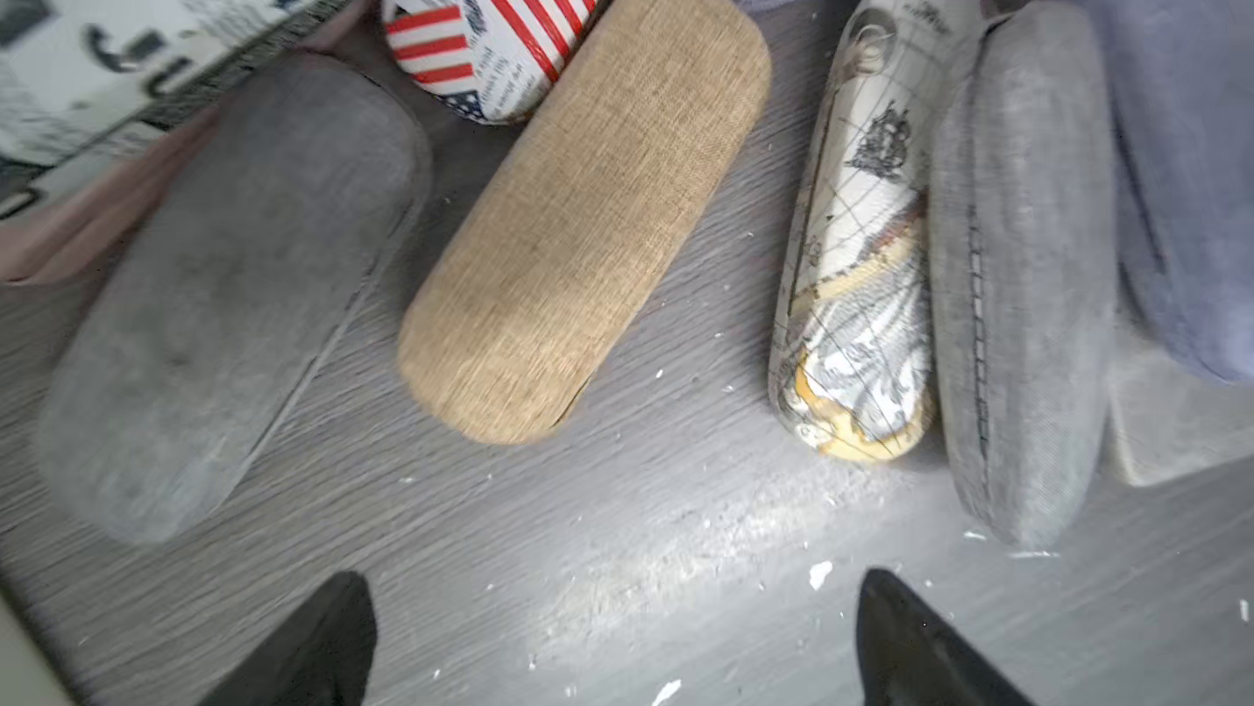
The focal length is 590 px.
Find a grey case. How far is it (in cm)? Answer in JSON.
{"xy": [233, 300], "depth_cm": 16.4}
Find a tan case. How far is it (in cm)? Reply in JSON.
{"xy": [584, 207], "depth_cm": 17.7}
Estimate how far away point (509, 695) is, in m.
0.223
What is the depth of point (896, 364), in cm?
18.8
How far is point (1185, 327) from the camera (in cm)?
17.6
